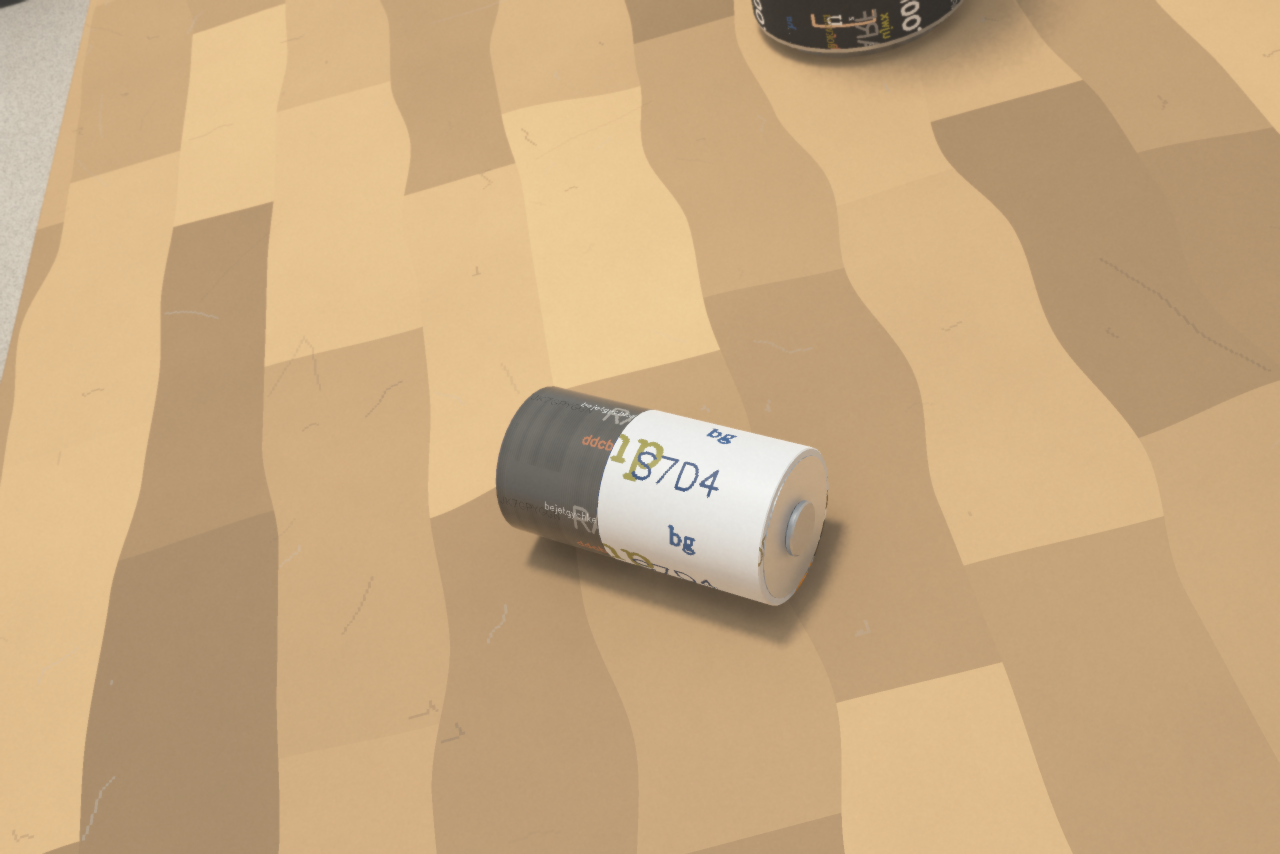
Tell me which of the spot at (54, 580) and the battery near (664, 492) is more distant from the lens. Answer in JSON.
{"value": "spot at (54, 580)"}
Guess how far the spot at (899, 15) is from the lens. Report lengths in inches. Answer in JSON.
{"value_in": 12.6}
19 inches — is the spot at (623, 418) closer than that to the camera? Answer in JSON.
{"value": true}
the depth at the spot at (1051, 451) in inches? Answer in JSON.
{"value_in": 9.5}
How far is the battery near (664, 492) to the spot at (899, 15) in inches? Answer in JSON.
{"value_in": 6.0}
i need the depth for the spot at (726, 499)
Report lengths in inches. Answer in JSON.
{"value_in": 8.6}
